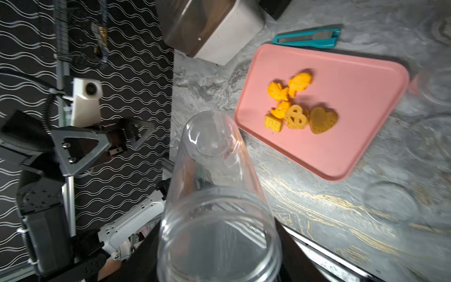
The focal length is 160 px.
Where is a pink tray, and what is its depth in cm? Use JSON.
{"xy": [359, 86], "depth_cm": 29.3}
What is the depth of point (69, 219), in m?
0.601
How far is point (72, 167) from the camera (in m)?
0.235
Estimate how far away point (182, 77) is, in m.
0.707
